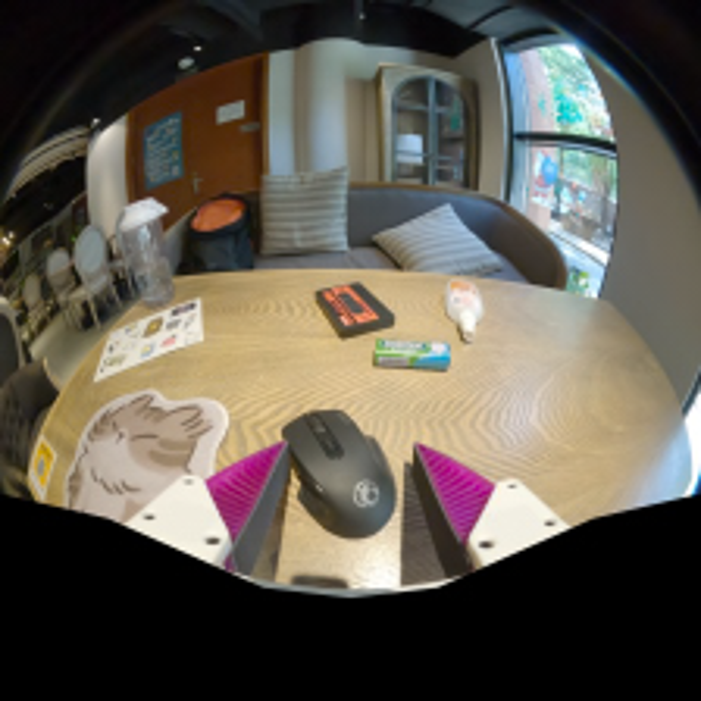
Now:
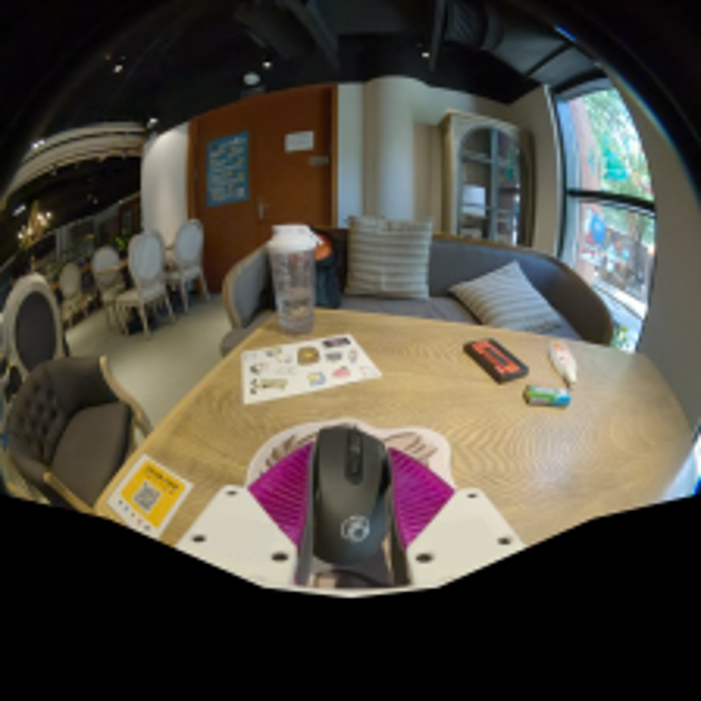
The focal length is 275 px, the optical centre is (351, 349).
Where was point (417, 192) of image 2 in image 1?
[351, 146]
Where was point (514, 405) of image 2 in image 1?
[354, 367]
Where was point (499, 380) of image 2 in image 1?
[342, 334]
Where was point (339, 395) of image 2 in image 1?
[155, 366]
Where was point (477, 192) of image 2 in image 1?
[413, 140]
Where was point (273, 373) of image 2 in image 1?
[121, 350]
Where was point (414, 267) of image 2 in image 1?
[330, 219]
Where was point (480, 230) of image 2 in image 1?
[420, 178]
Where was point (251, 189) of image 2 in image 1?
[186, 165]
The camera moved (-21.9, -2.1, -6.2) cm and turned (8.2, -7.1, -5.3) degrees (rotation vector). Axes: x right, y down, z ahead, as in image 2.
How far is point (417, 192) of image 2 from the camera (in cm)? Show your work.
In image 1: (351, 146)
Lens distortion: too large to triangulate
Depth by eye ≈ 228.1 cm
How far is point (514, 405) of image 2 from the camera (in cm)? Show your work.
In image 1: (354, 367)
Lens distortion: too large to triangulate
Depth by eye ≈ 36.6 cm
